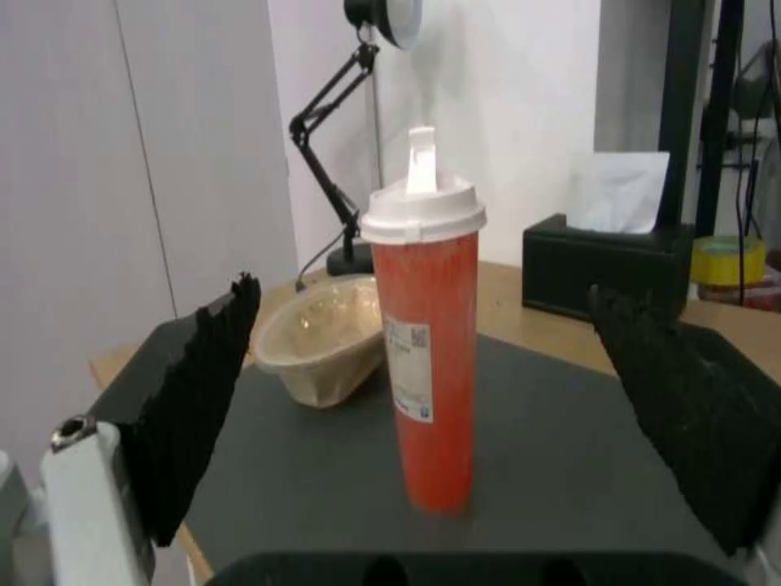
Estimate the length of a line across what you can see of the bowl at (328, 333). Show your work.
Real size ≈ 13.2 cm
Opposite edges: (293, 299), (369, 373)
Size in the image = sqrt((369 - 293)^2 + (373 - 299)^2) = 106 px
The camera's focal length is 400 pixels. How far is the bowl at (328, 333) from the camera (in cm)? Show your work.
Distance from the camera = focal length * real size / size in the image = 400 * 13.2 / 106 = 49.8 cm
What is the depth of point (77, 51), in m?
0.88
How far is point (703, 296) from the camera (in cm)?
75.5
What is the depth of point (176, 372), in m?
0.08
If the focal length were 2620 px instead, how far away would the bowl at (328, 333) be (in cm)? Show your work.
Distance from the camera = focal length * real size / size in the image = 2620 * 13.2 / 106 = 326.3 cm
